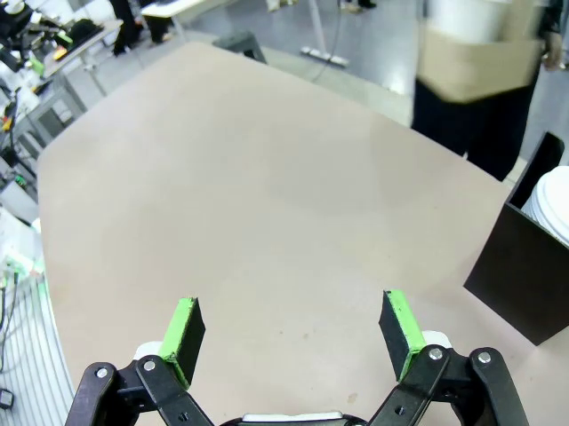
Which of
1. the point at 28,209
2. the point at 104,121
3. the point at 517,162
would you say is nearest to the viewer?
the point at 104,121

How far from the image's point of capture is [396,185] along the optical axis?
39.4 cm

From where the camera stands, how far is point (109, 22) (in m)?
1.72

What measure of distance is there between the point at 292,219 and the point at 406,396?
32.8 centimetres

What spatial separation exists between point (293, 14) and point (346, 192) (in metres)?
3.67

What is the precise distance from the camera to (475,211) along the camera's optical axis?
0.34m

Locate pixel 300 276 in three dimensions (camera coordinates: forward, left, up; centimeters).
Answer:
(35.6, -1.7, -6.2)

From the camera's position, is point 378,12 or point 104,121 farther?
point 378,12

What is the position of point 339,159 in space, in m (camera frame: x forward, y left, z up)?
(0.443, -0.076, 0.086)

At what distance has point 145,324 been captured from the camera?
0.36 meters

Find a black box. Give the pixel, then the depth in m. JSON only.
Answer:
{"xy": [524, 274], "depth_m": 0.209}

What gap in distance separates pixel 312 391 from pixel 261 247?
18.0 centimetres

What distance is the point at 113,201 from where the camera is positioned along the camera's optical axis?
0.52m

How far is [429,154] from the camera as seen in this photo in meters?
0.41

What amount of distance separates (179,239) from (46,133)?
202.0cm

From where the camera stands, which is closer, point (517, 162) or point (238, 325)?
point (238, 325)

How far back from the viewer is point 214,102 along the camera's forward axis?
617mm

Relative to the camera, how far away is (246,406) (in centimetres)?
28.5
